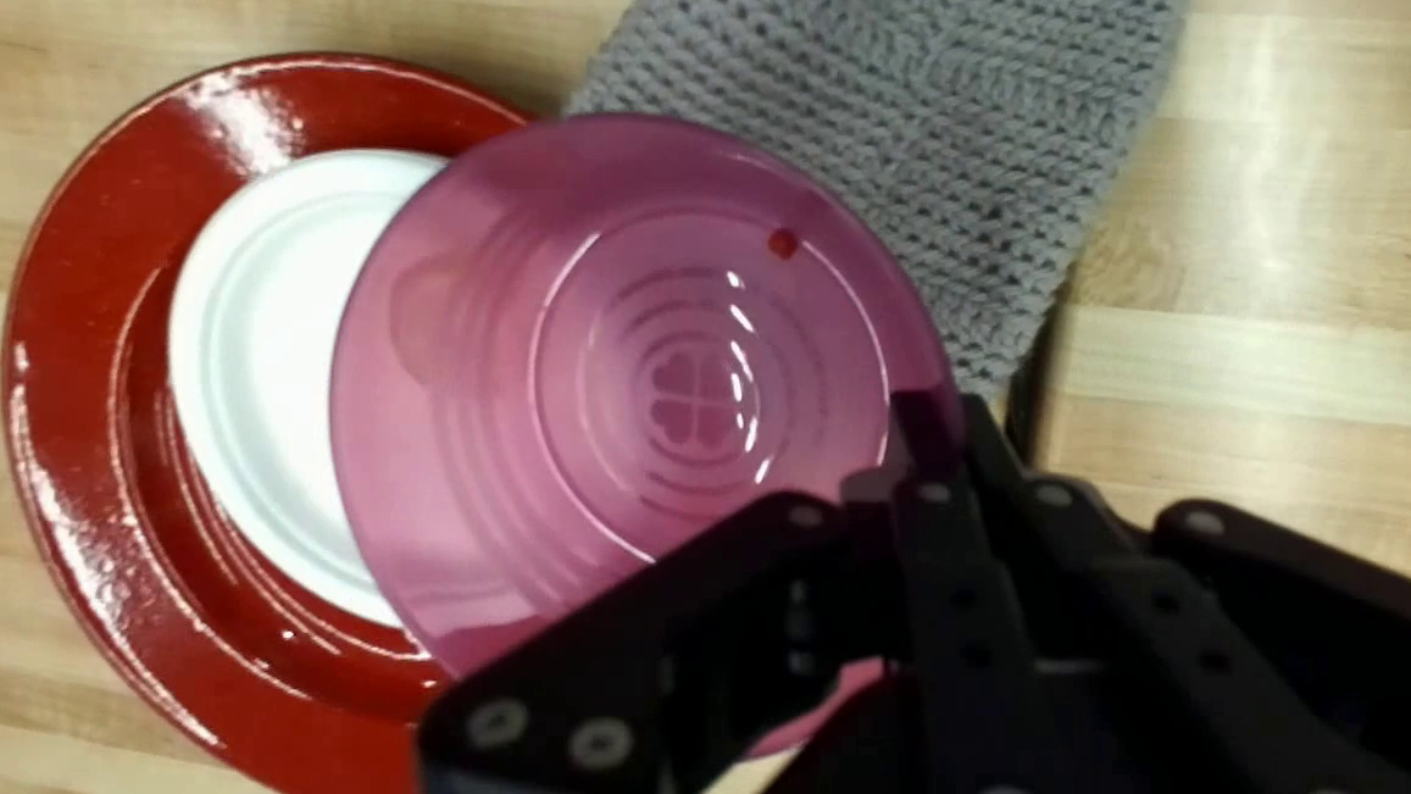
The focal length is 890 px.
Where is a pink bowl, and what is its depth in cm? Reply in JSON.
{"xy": [683, 342], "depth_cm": 19.5}
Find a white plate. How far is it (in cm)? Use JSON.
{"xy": [268, 392], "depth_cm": 27.9}
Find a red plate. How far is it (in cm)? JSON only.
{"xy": [72, 404], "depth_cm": 28.6}
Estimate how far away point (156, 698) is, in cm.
30.4
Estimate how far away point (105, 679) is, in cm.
34.2
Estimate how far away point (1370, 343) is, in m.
0.251
